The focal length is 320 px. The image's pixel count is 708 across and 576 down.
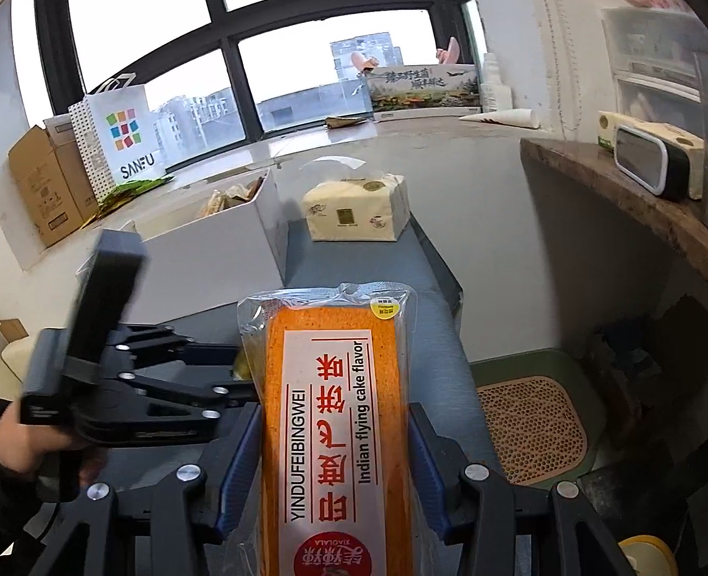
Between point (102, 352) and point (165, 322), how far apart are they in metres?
0.295

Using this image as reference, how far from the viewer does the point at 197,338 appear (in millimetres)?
340

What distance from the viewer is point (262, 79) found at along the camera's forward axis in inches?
35.83

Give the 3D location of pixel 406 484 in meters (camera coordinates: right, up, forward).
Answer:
(0.019, -0.067, 0.095)

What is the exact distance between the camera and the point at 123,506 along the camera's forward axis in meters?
0.053

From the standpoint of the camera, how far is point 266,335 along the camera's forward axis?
5.12 inches

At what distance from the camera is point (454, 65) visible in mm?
673

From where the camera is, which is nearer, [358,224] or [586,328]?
[358,224]

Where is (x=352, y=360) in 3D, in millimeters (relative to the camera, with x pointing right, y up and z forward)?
(-1, -28, 123)

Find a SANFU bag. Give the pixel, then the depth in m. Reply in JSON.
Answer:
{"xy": [119, 134], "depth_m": 0.748}

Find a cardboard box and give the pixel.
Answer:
(49, 187)

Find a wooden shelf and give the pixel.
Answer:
(648,213)

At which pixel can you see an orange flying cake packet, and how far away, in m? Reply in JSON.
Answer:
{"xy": [333, 453], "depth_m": 0.099}

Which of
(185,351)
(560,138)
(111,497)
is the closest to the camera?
(111,497)

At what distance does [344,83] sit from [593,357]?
1175 mm

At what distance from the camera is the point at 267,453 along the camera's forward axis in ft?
0.322

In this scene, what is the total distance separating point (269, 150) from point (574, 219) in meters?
0.704

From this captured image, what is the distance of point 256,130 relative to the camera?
994 mm

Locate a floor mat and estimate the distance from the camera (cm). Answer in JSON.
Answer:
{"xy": [534, 427], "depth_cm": 72.9}

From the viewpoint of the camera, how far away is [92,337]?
0.382ft

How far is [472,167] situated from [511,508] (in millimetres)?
596

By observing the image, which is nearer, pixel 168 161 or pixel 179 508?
pixel 179 508
